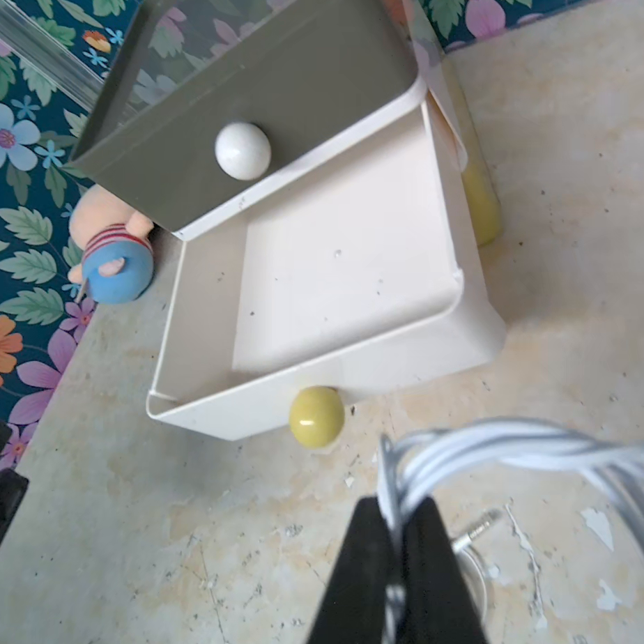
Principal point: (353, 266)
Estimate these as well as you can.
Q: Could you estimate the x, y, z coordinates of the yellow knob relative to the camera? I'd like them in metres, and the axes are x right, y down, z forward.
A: (-0.032, 0.070, 0.232)
